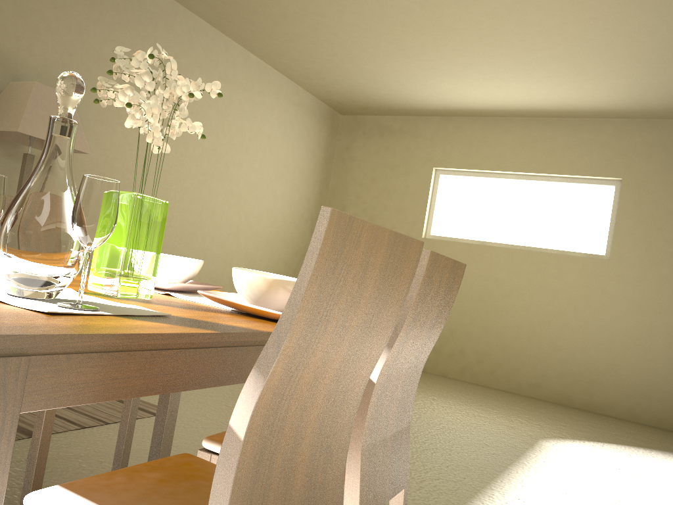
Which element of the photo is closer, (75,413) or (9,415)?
(9,415)

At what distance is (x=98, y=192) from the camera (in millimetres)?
1005

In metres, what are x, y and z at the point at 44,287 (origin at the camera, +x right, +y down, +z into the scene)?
(-0.52, 0.06, 1.04)

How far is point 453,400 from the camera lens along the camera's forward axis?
522 cm

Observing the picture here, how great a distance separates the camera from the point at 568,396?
5.92 meters

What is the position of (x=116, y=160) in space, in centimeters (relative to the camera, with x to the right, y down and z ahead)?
(-175, -73, 462)

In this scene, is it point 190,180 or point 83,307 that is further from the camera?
point 190,180

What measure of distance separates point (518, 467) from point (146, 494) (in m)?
2.85

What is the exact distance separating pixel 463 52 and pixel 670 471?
3559mm

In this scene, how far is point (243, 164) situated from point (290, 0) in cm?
188

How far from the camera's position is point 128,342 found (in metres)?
0.87

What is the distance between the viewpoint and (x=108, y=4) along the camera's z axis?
4.38m

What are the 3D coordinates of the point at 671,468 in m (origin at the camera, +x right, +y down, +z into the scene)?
(2.30, 1.48, 4.00)

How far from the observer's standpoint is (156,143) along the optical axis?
54.1 inches

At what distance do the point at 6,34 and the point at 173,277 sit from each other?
117 inches

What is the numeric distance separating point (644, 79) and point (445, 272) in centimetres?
449

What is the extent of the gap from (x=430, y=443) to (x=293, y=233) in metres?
3.80

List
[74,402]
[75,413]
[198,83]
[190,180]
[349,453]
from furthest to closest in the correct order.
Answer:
[190,180] → [75,413] → [198,83] → [349,453] → [74,402]

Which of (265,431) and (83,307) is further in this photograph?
(83,307)

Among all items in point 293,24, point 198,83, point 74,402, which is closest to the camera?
point 74,402

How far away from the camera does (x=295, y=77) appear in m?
6.41

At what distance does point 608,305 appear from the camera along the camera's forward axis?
19.2ft

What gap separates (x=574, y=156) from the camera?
243 inches
